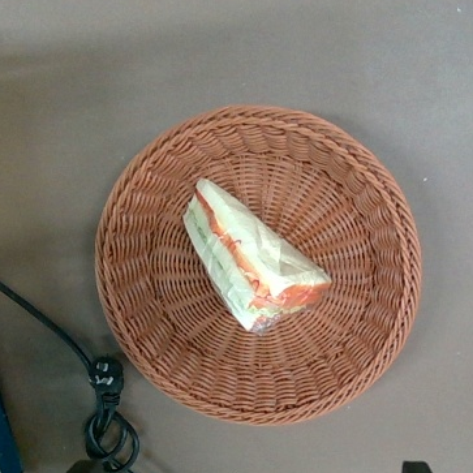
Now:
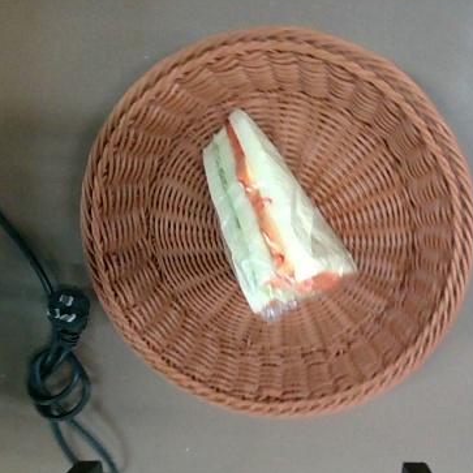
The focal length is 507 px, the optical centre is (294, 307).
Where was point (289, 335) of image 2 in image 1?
[292, 350]
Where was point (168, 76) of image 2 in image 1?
[141, 168]
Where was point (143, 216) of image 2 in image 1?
[149, 282]
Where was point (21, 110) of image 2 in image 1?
[36, 223]
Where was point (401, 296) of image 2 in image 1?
[375, 293]
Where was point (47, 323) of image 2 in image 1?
[91, 392]
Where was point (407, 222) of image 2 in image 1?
[361, 231]
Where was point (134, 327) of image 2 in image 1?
[162, 374]
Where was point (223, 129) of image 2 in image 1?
[194, 196]
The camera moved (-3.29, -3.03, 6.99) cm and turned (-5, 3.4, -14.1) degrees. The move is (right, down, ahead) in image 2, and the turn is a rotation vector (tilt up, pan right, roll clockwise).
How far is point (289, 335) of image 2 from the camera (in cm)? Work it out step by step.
Match in image 1: (292, 350)
Lens distortion: small
Without the rotation = (292, 350) rotated by (5, -3.4, 14.1) degrees = (257, 301)
Parallax in y = 301 - 335 = -34 px
Pixels from centre = 301 - 307 = -6 px
Depth = (focal length × move down - pixels from centre × move ahead) / parallax = (507 × (-3.03) - (-6) × 6.99) / (-34) = (-1536.21 - (-41.94)) / (-34) = -1494.27 / (-34) = 43.9 cm
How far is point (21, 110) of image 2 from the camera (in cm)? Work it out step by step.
Match in image 1: (36, 223)
Lens distortion: small
Without the rotation = (36, 223) rotated by (5, -3.4, 14.1) degrees = (26, 106)
Parallax in x = 26 - 21 = 5 px, too small to triangulate
Depth ≈ 40.1 cm
